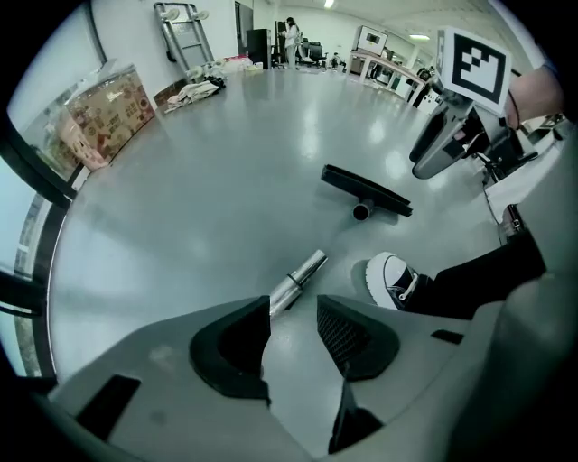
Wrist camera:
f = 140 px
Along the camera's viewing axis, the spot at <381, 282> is nine inches out.
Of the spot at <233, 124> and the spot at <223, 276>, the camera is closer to the spot at <223, 276>.
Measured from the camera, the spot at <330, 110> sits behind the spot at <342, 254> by eleven inches.
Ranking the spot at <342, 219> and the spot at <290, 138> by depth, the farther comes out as the spot at <290, 138>.
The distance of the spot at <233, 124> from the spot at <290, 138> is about ten inches.
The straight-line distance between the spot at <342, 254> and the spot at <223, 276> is nine inches.
